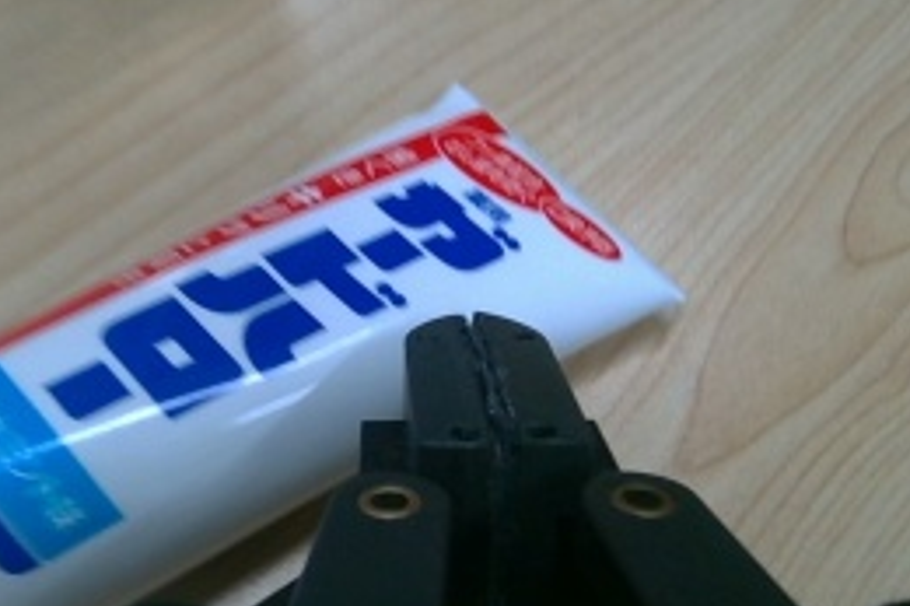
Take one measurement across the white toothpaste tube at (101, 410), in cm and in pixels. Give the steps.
Physical size ≈ 4.0 cm
Opposite edges: (49, 315), (187, 567)
Size in pixels = √((187 − 49)² + (567 − 315)²) = 287 px
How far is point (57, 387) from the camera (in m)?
0.100
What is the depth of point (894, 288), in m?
0.142
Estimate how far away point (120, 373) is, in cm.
10.2
